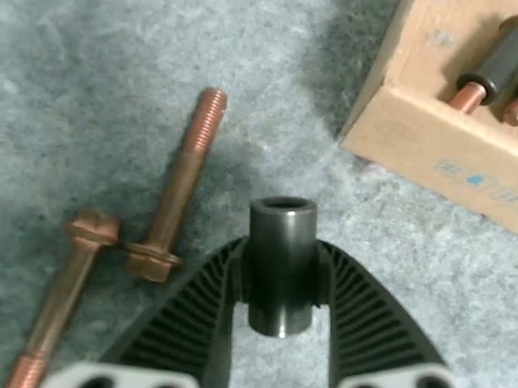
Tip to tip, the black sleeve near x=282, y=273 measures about 3.9cm.
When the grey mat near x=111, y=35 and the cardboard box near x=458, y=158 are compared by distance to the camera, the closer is the cardboard box.
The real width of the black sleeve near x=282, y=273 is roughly 2.3cm.
